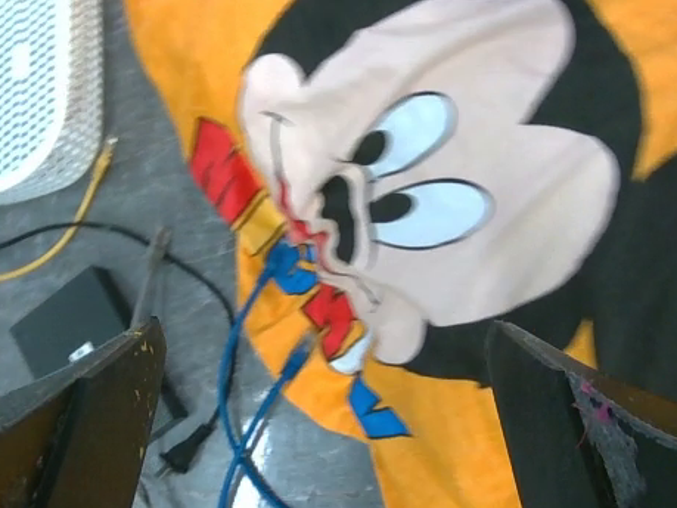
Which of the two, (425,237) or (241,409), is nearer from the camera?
(425,237)

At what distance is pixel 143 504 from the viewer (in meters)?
0.482

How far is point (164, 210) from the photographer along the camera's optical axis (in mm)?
531

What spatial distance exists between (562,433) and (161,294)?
45.9 cm

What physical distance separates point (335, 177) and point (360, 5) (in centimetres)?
10.4

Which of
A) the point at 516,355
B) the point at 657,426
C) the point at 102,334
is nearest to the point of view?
the point at 657,426

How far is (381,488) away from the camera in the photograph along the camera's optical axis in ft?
1.447

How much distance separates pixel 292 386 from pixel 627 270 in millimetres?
286

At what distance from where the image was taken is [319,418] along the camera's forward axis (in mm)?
458

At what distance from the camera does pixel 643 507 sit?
0.077 metres

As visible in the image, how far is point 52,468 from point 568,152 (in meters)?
0.252

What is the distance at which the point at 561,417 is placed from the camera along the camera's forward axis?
0.341 ft

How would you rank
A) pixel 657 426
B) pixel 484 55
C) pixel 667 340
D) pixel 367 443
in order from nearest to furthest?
pixel 657 426
pixel 667 340
pixel 484 55
pixel 367 443

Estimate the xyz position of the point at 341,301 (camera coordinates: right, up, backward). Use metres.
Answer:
(0.002, -0.036, -0.438)

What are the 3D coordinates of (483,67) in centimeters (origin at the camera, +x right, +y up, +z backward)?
(7.4, 9.5, -29.5)

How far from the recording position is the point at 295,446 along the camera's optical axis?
1.523ft

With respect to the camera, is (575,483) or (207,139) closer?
(575,483)

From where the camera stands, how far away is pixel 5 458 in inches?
3.02

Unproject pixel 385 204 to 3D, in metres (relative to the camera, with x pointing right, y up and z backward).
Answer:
(0.027, 0.029, -0.339)

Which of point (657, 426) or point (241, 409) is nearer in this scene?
point (657, 426)

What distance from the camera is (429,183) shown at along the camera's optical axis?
12.57 inches

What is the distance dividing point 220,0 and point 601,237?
288mm

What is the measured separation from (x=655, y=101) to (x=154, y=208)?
1.375ft
